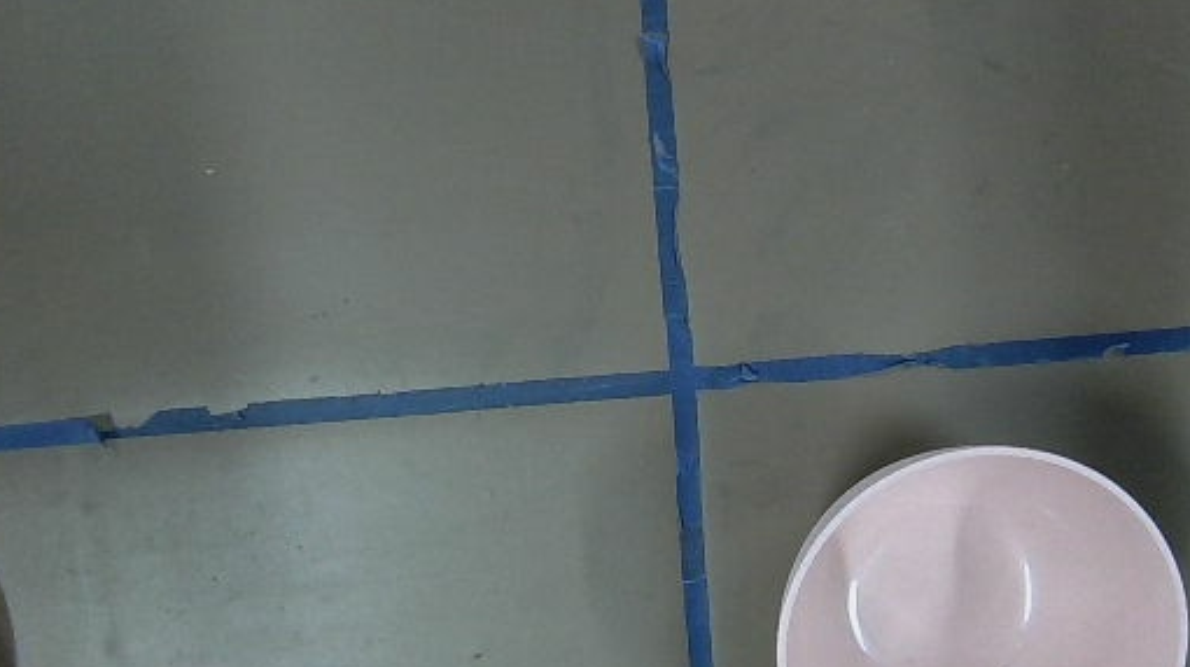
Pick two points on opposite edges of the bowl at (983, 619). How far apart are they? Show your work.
Actual size ≈ 15.4 cm
Edges: (778, 643), (1186, 643)
Size in the image = 1186 − 778 = 408 px
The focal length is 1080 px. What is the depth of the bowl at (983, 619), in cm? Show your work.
Distance from the camera = focal length × actual size / size in the image = 1080 × 15.4 / 408 = 40.8 cm
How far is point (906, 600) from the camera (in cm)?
45.1
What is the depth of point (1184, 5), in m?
0.415
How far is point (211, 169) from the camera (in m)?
0.410
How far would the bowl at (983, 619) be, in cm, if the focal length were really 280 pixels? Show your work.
Distance from the camera = focal length × actual size / size in the image = 280 × 15.4 / 408 = 10.6 cm
